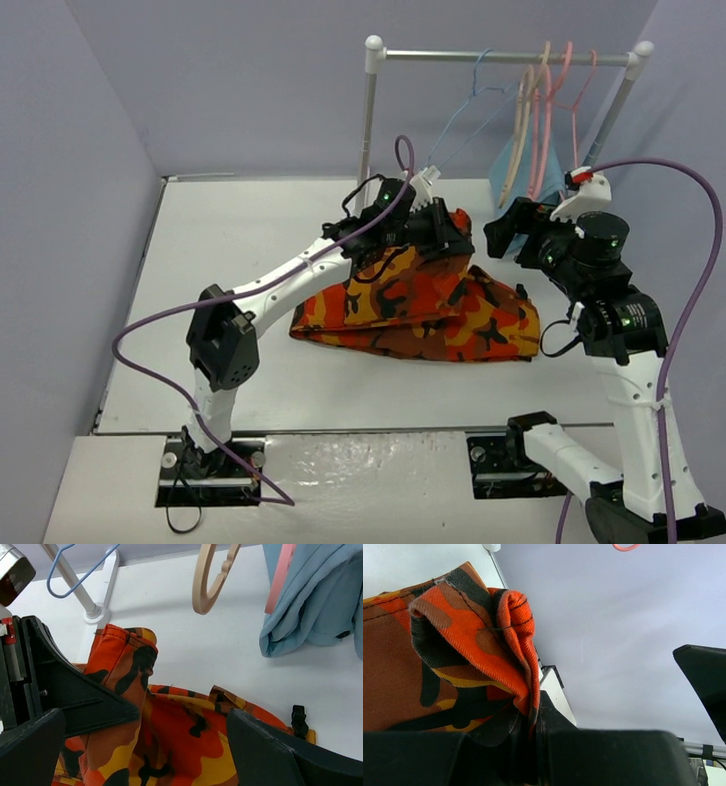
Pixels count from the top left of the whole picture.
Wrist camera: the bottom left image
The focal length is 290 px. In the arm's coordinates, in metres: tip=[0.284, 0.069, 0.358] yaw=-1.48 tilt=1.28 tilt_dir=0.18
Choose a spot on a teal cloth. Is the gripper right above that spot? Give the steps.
Teal cloth: pixel (319, 582)
Going straight down, the gripper lands at: (205, 772)
Offset right in the picture ≈ 0.168 m
Offset up in the picture ≈ 0.201 m
Picture right, in the arm's axes = (cos(yaw), sin(yaw)) = (cos(-1.48), sin(-1.48)) = (0.091, -0.996)
Picture up, in the arm's axes = (-sin(yaw), cos(yaw)) = (0.996, 0.091)
Move = offset right · picture right + offset up · picture up = 0.168 · (0.091, -0.996) + 0.201 · (0.996, 0.091) = (0.215, -0.149) m
Goal = tip + move = (0.284, 0.069) + (0.215, -0.149) = (0.499, -0.080) m
Distance to move = √(0.215² + (-0.149)²) = 0.262 m
Lined up (within 0.02 m)? 0.262 ≥ 0.02, so no
